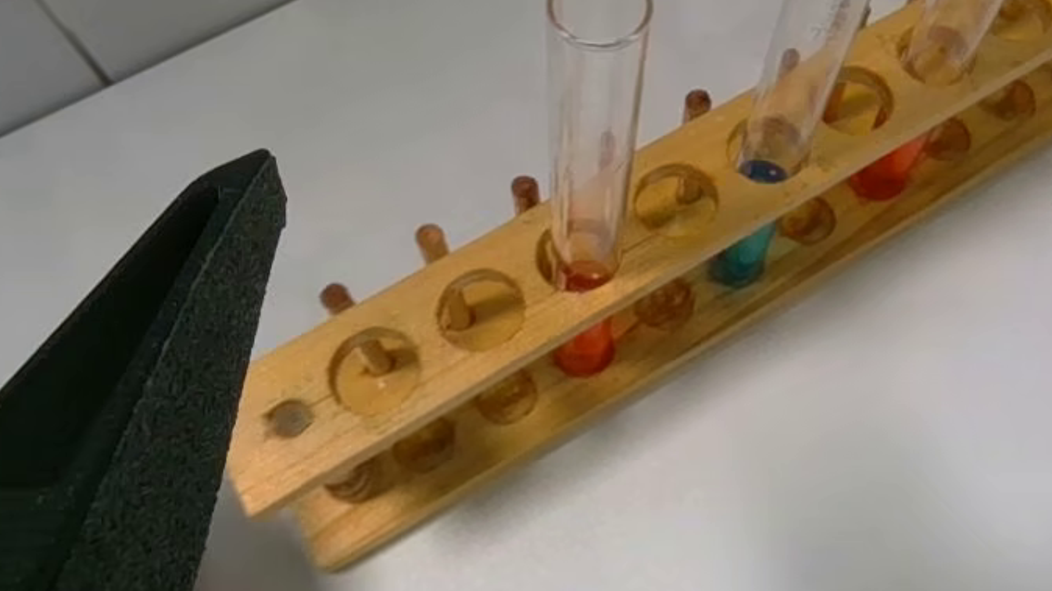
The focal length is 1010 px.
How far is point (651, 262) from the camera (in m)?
0.264
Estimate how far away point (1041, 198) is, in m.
0.365
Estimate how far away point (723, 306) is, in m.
0.339
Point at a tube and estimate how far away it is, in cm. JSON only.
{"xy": [597, 2], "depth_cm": 17.7}
